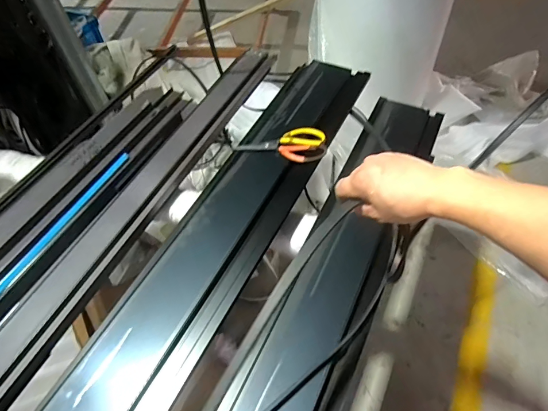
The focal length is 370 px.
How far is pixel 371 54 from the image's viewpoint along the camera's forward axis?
59.05 inches

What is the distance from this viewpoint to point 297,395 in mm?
606

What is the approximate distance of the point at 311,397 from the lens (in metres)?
0.60

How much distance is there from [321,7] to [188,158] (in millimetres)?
1081

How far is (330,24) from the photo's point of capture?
61.52 inches

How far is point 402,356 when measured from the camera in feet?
4.71

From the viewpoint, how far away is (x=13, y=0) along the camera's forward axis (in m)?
1.27

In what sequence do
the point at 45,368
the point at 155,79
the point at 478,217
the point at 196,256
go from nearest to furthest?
the point at 478,217, the point at 196,256, the point at 45,368, the point at 155,79

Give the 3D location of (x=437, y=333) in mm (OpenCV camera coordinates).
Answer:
(650, 509, 1472)

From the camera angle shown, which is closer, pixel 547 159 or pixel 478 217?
pixel 478 217

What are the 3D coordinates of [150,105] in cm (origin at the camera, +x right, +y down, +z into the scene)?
(-32.7, -26.6, 98.7)

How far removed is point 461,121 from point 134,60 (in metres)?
1.81

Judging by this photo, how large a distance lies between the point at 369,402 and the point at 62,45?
1669 mm

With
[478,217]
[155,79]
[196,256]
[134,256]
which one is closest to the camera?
[478,217]

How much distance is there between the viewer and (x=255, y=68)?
1.07m

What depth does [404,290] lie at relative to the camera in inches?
61.36

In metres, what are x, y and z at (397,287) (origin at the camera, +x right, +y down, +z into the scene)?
(0.522, 0.345, 1.568)

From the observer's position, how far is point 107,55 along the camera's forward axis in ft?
6.00

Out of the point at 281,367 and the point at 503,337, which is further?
the point at 503,337

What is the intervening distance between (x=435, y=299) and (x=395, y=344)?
0.26m

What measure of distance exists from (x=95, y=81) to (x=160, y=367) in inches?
48.95

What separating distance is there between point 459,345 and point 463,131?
1.05 m

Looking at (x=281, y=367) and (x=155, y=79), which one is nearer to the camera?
(x=281, y=367)
